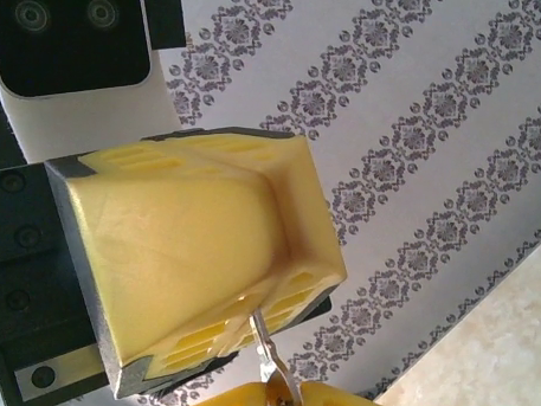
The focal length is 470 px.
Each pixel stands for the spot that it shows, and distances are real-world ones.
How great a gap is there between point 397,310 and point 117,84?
24.87 inches

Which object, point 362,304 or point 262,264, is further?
point 362,304

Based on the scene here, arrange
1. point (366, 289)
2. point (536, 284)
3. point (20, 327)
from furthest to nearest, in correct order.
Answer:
point (366, 289)
point (536, 284)
point (20, 327)

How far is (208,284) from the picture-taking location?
2.85 inches

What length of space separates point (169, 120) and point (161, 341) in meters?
0.094

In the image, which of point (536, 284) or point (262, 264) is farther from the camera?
point (536, 284)

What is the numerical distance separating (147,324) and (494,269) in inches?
27.76

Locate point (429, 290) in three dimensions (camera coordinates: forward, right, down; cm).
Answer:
(68.7, 23.8, 13.2)

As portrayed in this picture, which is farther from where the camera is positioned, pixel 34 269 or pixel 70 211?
pixel 34 269

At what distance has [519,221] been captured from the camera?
0.668 m

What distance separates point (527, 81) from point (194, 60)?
44.8 cm

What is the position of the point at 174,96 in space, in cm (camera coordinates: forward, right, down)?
(62.5, -12.6, -14.0)

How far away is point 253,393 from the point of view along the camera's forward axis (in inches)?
3.24

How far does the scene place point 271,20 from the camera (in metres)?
0.610

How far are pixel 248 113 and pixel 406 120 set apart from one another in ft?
0.709

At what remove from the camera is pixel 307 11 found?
60.9 centimetres

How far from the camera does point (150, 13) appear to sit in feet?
0.479

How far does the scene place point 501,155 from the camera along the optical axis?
0.650 metres

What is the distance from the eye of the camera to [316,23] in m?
0.612

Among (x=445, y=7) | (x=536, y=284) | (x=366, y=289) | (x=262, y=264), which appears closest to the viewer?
(x=262, y=264)

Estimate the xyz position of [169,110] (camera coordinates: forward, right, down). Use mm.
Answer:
(154, -33, -30)

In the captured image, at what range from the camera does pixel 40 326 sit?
0.124 metres
